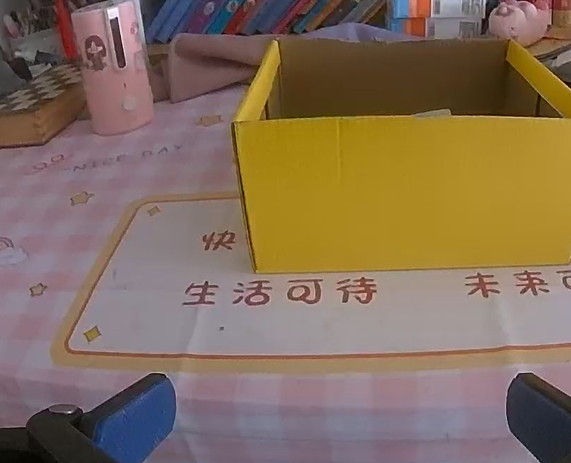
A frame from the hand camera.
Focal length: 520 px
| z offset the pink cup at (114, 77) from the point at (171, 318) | 24.2 centimeters |
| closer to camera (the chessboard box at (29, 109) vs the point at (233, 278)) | the point at (233, 278) |
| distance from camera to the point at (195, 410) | 28.6 centimeters |
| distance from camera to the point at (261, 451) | 28.7 centimeters |
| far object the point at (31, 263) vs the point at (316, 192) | the point at (31, 263) |
